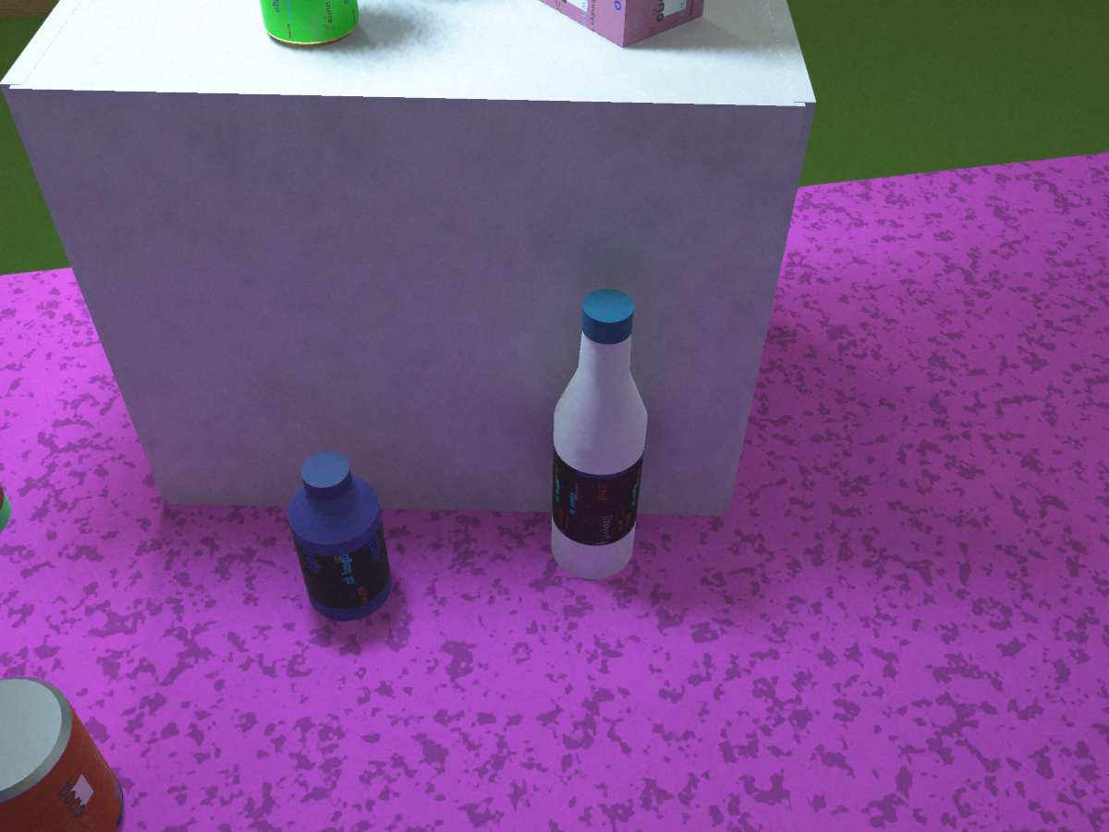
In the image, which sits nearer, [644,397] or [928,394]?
[644,397]

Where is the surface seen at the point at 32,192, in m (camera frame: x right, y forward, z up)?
(-1.207, 2.483, 0.516)

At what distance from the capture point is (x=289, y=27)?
584 mm

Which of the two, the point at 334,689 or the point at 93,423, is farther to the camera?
the point at 93,423

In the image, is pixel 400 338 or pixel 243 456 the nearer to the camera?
pixel 400 338

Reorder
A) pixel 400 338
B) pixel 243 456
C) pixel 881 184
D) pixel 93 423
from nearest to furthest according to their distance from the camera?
pixel 400 338 < pixel 243 456 < pixel 93 423 < pixel 881 184

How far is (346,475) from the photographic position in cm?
66.6

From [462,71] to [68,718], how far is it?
405 millimetres

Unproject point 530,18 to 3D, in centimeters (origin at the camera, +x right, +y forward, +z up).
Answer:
(-1.4, 62.4, 23.1)

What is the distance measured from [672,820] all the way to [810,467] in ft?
1.02

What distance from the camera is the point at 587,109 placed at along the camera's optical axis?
1.851 ft

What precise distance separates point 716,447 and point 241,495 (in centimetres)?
35.3

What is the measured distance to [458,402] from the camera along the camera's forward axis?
72.5 cm

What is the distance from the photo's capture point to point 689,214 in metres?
0.61

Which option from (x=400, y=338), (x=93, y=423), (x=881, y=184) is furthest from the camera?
(x=881, y=184)

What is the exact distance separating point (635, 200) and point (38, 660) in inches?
19.51

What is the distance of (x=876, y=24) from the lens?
3122 millimetres

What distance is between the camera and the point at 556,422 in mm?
682

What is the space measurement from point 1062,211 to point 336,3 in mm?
811

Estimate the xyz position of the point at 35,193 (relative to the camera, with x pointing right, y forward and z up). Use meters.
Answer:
(-1.199, 2.480, 0.514)

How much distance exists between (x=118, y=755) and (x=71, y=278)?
0.50 meters

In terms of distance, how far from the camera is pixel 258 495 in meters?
0.80

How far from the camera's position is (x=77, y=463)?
0.83m
